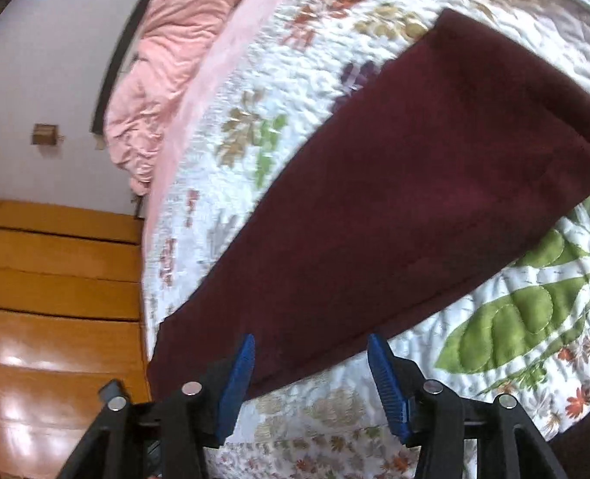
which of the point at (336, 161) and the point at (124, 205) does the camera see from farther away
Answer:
the point at (124, 205)
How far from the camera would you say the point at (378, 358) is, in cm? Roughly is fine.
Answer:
around 9 centimetres
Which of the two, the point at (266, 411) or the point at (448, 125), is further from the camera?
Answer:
the point at (266, 411)
